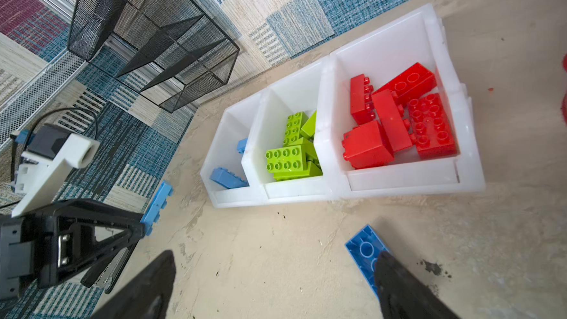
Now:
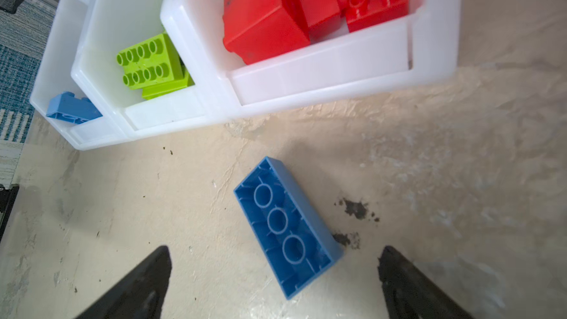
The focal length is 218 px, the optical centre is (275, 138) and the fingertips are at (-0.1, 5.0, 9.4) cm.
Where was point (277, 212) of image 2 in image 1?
[377, 262]
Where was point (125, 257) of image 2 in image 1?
[242, 293]
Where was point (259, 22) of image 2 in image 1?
[368, 150]
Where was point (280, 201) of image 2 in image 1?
[379, 254]
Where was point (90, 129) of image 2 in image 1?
[232, 194]
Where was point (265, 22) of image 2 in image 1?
[372, 150]
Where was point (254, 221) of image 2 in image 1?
[361, 266]
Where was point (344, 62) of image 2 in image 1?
[418, 175]
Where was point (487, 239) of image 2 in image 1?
[530, 295]
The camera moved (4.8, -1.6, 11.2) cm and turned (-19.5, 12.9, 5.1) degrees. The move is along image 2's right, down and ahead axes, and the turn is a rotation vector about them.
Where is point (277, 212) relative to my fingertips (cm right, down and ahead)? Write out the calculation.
Match in image 1: (377, 262)
Lens distortion: small, but non-square pixels can throw off triangulation
Depth by eye ~ 12.2 cm
Right of the camera ~ 0.1 cm
Down from the camera ~ 3.9 cm
Offset = (right, down, depth) - fingertips = (0.1, 3.9, 12.2) - (-0.1, 5.0, 9.4) = (0.2, -1.1, 2.8) cm
Is that point where the fingertips would close? no
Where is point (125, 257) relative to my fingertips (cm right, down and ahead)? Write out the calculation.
Match in image 1: (242, 293)
Lens distortion: small
Corrected for the turn = (242, 293) rotated by (19.5, -12.9, -5.1) degrees = (208, 209)
Disparity in x = 208 - 125 = 83 px
Pixels from centre = 208 - 275 = -67 px
Depth = (focal length * move right - pixels from centre * move ahead) / disparity = (218 * 4.8 - (-67) * 11.2) / 83 = (1046.4 - (-750.4)) / 83 = 1796.8 / 83 = 21.6 cm
Right of the camera ~ -14.9 cm
Down from the camera ~ 11.0 cm
Offset = (right, down, depth) - fingertips = (-14.9, 11.0, 21.6) - (-0.1, 5.0, 9.4) = (-14.8, 6.0, 12.2) cm
Is that point where the fingertips would close? no
